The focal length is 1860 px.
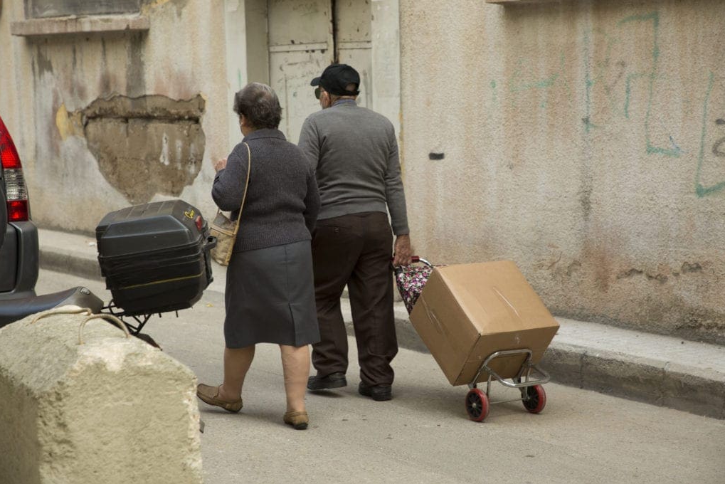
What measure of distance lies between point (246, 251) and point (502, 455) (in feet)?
4.98

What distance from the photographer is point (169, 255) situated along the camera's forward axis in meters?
7.83

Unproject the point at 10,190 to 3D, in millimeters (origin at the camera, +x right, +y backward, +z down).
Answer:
(-1897, -10025, -278)

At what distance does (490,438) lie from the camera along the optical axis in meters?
8.68

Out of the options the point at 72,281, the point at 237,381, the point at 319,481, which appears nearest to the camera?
the point at 319,481

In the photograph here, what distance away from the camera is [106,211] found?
18854mm

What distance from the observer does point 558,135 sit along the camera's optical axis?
12.0 m

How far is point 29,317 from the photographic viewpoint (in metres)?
6.23

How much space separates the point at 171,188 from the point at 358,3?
3577 millimetres

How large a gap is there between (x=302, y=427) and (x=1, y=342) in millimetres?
2981

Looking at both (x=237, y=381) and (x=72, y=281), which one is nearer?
(x=237, y=381)

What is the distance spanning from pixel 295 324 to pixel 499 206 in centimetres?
421

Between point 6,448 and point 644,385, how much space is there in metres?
4.88

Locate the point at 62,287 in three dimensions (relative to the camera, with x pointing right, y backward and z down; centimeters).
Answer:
(-255, -1583, 38)

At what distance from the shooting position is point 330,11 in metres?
15.1

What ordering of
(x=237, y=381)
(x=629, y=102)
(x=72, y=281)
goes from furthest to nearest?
1. (x=72, y=281)
2. (x=629, y=102)
3. (x=237, y=381)

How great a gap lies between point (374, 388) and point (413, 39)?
4.22 meters

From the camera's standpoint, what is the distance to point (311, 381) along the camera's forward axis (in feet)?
33.1

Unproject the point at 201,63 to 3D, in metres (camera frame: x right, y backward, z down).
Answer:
(-1.44, -16.72, -1.60)

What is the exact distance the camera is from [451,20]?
509 inches

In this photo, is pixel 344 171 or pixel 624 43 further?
pixel 624 43

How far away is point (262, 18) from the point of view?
52.7ft

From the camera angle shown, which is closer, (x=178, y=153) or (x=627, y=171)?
(x=627, y=171)
